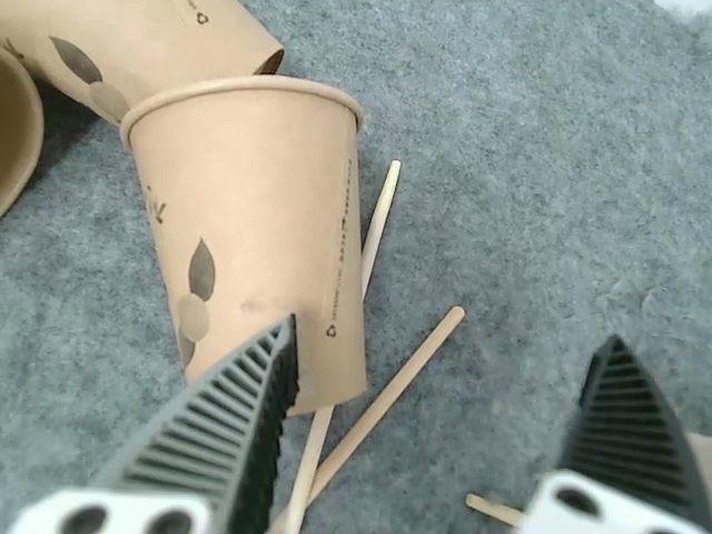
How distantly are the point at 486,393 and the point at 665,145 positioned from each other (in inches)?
6.79

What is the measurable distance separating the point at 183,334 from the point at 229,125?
0.059 meters

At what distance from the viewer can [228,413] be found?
0.089 m

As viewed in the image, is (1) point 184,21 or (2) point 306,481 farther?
(2) point 306,481

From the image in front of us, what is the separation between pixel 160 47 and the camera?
0.469 ft

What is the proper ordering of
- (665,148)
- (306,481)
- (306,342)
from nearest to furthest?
(306,342)
(306,481)
(665,148)

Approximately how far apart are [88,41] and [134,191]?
2.27 inches

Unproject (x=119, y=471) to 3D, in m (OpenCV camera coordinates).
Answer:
(-0.035, 0.030, 0.075)

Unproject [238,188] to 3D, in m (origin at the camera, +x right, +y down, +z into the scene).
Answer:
(-0.030, -0.021, 0.131)

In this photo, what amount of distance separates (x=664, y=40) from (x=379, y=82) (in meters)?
0.182

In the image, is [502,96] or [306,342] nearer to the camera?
[306,342]

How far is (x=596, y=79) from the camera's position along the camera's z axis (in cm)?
26.5

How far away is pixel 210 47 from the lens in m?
0.147

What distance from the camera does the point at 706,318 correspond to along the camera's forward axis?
0.247 m

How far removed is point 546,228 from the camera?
0.764 feet

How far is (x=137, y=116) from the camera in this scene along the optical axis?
5.37 inches

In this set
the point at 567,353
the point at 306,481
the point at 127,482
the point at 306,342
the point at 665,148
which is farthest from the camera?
the point at 665,148

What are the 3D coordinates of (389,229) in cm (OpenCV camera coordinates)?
(1.5, -1.7, 21.2)

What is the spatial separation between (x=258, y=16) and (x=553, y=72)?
0.149m

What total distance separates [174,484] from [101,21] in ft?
0.421

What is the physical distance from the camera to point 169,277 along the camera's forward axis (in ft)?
0.464

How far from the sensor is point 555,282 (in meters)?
0.227
